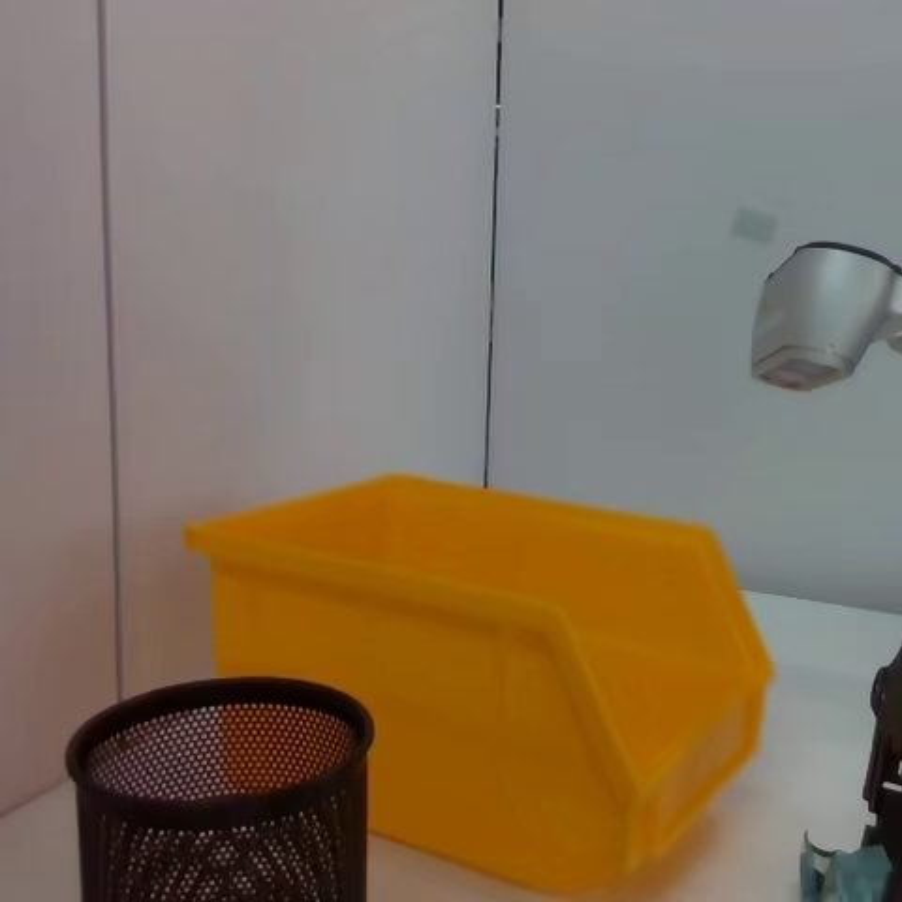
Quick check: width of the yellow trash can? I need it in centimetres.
23.7 centimeters.
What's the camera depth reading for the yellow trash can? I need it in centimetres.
41.9 centimeters.
